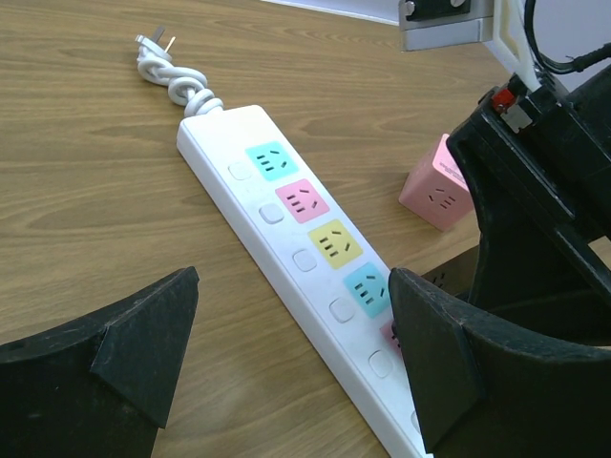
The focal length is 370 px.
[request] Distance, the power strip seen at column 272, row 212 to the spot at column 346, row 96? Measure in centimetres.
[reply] Around 24.2 cm
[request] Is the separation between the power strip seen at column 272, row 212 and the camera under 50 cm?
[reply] Yes
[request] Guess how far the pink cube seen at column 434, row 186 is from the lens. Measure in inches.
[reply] Around 13.5 in
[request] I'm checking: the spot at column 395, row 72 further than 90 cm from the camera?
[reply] No
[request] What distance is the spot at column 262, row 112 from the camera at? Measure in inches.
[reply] Around 12.6 in
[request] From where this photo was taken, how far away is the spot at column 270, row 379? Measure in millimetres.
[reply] Around 235 mm
